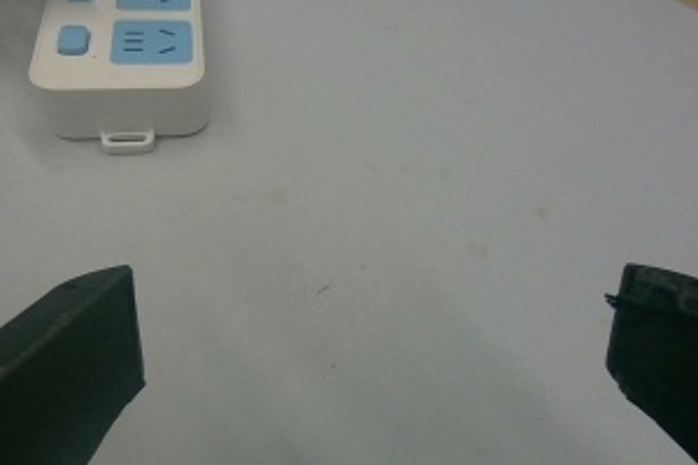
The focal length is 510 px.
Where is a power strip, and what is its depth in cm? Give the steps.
Pixel: (115, 70)
Edges: (31, 63), (203, 63)
Span in the image = 203 - 31 = 172 px
Real span ≈ 6.9 cm
Distance = focal length · real span / span in the image = 510 · 6.9 / 172 = 20.5 cm
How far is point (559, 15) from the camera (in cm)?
36.0
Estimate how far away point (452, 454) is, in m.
0.159
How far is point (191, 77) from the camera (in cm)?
21.3
